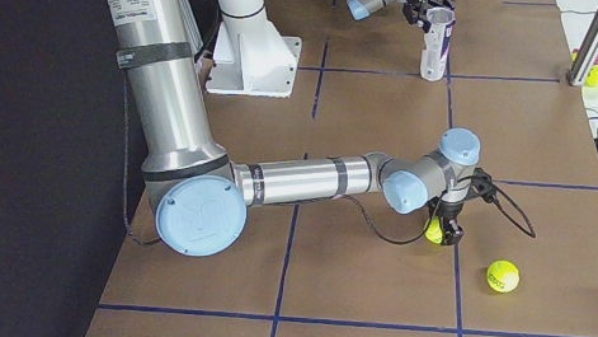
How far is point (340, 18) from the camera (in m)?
1.64
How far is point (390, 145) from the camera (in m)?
1.31
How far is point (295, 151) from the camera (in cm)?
129.5
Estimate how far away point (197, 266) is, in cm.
109.3
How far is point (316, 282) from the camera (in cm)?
107.1
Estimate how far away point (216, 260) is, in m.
1.10
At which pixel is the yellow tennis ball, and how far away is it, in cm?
(503, 275), 101.8 cm
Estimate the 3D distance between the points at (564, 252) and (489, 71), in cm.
64.4
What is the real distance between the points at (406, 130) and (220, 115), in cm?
54.6
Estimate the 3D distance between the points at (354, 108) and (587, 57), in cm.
68.0
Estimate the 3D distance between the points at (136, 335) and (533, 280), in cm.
88.7
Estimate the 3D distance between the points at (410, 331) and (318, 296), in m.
0.22
